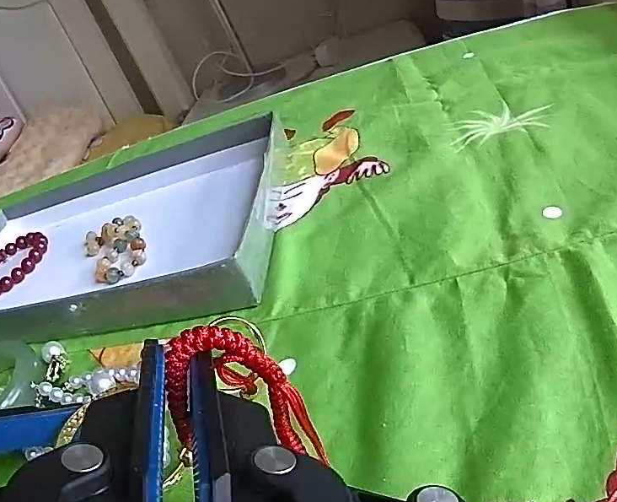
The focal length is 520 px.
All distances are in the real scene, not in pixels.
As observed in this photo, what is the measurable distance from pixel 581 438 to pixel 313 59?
966 mm

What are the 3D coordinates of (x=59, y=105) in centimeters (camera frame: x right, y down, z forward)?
(-61.0, -36.7, 114.9)

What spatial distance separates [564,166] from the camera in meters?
0.25

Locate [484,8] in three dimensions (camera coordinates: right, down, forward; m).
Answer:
(0.288, -0.355, 0.699)

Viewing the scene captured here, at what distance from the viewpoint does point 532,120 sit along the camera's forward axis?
0.979 feet

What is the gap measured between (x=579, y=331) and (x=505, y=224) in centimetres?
7.4

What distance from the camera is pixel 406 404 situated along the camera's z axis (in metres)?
0.18

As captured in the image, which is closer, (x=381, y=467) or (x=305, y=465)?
(x=305, y=465)

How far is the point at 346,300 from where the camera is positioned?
0.772 ft

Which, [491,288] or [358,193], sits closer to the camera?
[491,288]

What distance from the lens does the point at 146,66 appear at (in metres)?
1.08

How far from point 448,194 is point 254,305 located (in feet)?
0.39

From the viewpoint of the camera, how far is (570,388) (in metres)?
0.16

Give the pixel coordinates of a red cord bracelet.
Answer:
(238, 357)

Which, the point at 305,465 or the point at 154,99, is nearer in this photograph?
the point at 305,465

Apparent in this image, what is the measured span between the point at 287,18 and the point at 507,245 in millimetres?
977

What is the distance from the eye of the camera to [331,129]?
1.267ft

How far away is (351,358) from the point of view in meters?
0.21
